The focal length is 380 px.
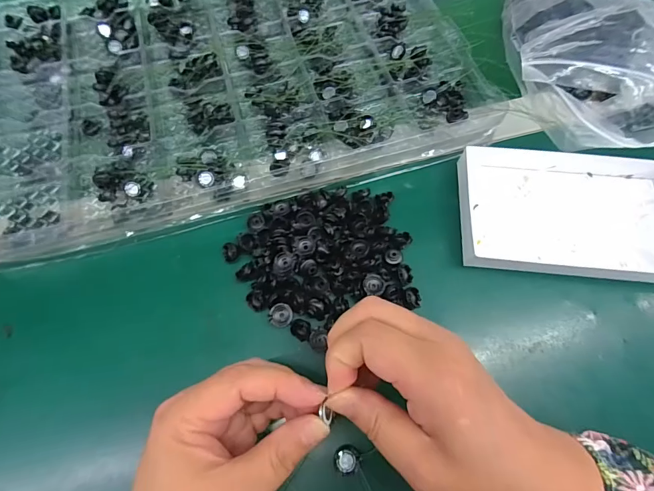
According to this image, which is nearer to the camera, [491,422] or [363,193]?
[491,422]

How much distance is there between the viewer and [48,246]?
0.299m

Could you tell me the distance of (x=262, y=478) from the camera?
0.582 ft

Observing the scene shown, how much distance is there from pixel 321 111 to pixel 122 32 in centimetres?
22.5

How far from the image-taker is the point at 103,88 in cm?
34.0

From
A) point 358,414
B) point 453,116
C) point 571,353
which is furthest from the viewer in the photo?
point 453,116

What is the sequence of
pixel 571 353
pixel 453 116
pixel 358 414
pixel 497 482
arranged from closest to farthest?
pixel 497 482, pixel 358 414, pixel 571 353, pixel 453 116

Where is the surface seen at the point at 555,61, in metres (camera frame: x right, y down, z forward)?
(0.157, -0.127, 0.256)

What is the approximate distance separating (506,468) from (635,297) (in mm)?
224

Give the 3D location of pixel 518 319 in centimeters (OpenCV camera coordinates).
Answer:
(14.5, 5.5, 29.5)

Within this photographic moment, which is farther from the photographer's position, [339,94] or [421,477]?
[339,94]

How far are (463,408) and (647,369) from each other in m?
0.218

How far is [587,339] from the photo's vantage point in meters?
0.292

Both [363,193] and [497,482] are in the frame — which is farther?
[363,193]

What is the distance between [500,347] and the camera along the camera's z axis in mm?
290

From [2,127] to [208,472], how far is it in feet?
1.139

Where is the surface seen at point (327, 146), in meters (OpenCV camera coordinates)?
(0.001, -0.088, 0.329)

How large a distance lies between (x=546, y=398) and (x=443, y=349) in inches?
6.02

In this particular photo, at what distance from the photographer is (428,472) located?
0.171 metres

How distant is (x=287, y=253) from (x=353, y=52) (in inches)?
8.65

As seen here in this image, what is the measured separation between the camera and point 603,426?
0.904 feet

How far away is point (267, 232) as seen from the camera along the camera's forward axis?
308mm

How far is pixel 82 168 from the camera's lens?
31.3cm
